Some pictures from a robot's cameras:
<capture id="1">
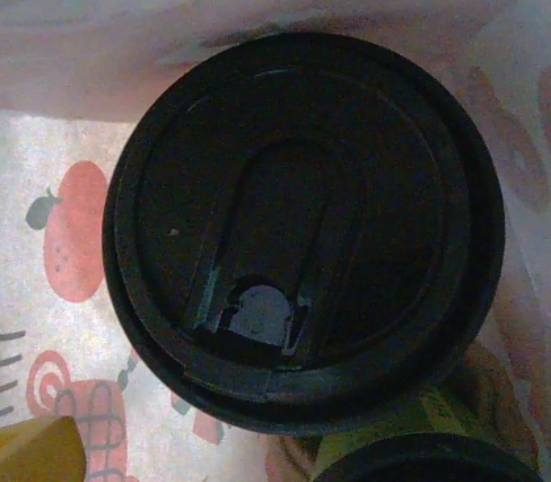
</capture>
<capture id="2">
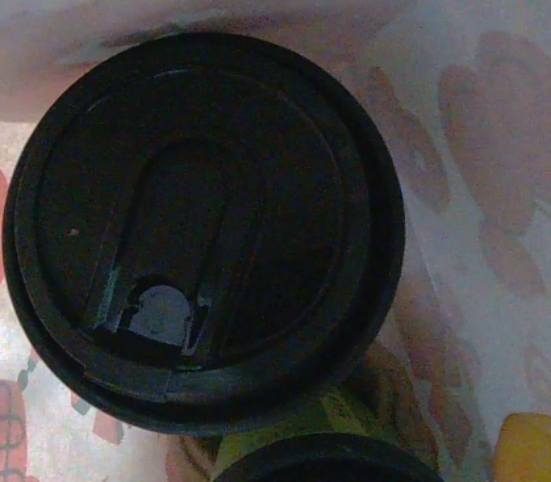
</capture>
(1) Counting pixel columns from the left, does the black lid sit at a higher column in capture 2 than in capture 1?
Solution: No
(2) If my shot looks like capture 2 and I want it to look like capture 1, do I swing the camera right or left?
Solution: Left
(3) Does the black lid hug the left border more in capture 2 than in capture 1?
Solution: Yes
